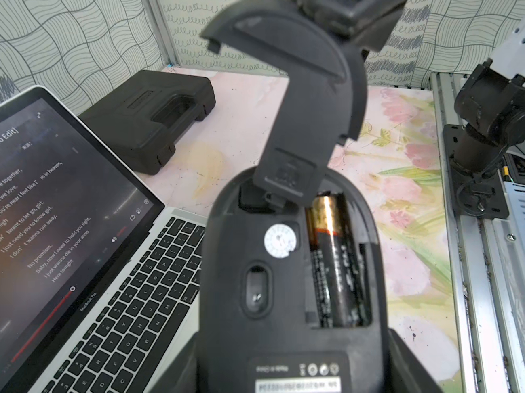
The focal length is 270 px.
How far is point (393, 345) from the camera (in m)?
0.084
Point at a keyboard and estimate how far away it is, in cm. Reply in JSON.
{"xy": [93, 392], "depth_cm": 27.7}
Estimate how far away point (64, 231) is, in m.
0.323
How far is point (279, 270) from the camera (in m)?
0.081
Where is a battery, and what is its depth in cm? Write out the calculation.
Position in the image: (331, 241)
Edge pixels: (311, 264), (356, 258)
Apparent span = sqrt((356 - 311)**2 + (264 - 258)**2) = 45 px
True span ~ 1.4 cm
Depth = focal length * true span / apparent span = 270 * 1.4 / 45 = 8.4 cm
